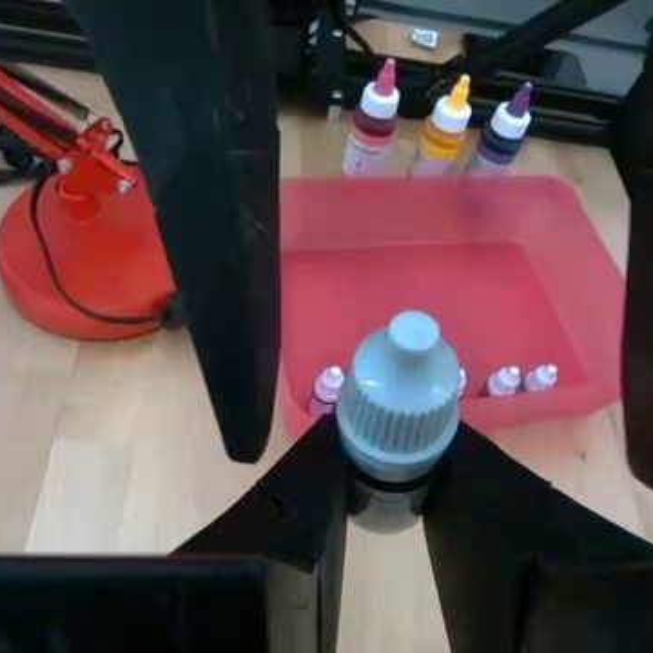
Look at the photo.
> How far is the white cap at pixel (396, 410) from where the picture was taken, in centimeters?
7.8 cm
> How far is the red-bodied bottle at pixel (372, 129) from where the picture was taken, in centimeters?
45.2 cm
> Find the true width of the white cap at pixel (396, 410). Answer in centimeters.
1.6 cm
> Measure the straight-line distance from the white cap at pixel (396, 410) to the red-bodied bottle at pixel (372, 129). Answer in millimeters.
411 mm
